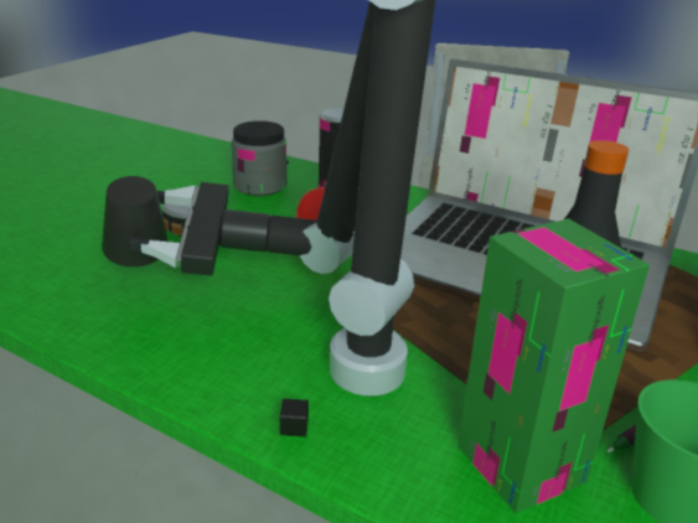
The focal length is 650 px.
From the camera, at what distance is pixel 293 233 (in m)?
0.706

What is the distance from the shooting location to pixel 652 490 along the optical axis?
498 mm

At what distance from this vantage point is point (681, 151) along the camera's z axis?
31.17 inches

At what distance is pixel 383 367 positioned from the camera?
0.591 metres

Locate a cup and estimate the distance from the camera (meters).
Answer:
(132, 219), 0.671 meters

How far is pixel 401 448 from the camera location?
556mm

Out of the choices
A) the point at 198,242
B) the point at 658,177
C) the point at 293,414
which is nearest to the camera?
the point at 293,414

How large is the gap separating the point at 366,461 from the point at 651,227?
19.90 inches

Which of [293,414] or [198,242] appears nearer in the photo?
[293,414]

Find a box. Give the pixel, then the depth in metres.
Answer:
(547, 357), 0.432 metres

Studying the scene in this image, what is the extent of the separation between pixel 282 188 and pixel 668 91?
1.718 feet

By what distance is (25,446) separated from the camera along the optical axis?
5.534ft

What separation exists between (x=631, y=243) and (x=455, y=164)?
0.247 meters

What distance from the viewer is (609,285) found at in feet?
1.389

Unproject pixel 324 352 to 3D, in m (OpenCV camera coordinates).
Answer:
(-0.025, 0.090, 0.658)

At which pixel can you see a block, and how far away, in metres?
(294, 418), 0.548 metres

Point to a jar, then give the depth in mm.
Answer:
(259,158), 932 mm

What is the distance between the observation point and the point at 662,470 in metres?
0.481

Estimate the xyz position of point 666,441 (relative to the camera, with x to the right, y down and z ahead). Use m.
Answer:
(0.214, 0.121, 0.467)

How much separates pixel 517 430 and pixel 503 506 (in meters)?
0.072

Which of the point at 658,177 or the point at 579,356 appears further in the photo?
the point at 658,177
